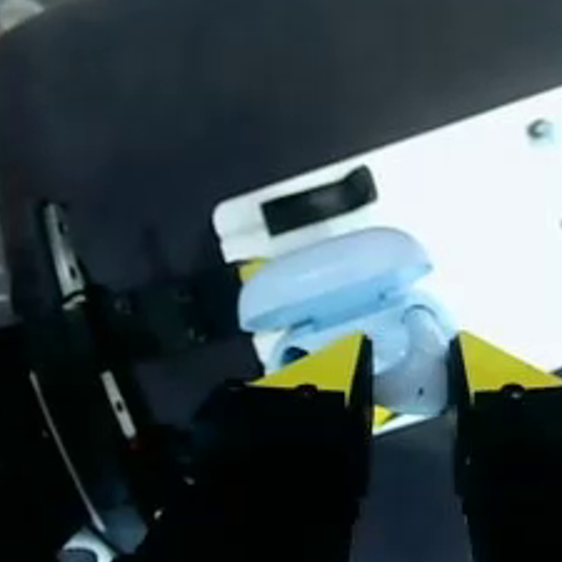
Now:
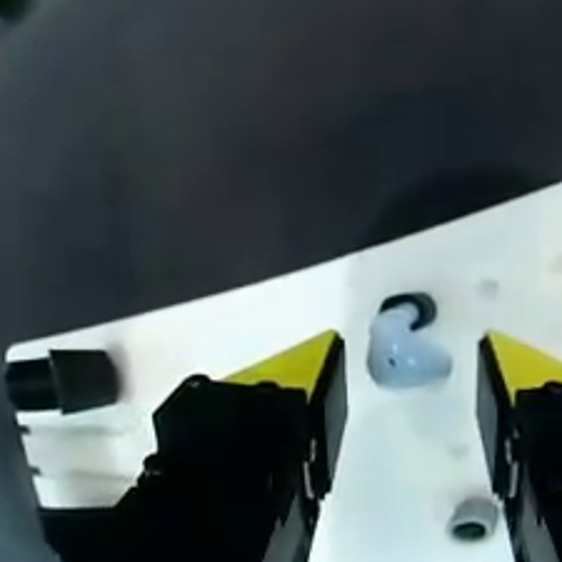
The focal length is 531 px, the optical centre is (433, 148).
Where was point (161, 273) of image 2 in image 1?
[374, 127]
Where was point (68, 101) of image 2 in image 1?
[257, 22]
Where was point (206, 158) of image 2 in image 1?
[401, 62]
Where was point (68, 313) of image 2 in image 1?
[281, 166]
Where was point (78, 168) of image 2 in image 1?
[281, 68]
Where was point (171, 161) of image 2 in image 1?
[374, 63]
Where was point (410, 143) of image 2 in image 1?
[519, 59]
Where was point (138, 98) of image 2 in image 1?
[336, 24]
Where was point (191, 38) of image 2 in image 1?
out of view
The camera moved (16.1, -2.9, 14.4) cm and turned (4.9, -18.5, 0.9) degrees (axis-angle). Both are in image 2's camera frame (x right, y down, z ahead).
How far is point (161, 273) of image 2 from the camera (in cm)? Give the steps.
Match in image 1: (374, 127)
Lens distortion: too large to triangulate
Estimated depth ≈ 16.4 cm
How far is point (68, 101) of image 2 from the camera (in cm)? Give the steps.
Match in image 1: (257, 22)
Lens distortion: too large to triangulate
Estimated depth ≈ 20.0 cm
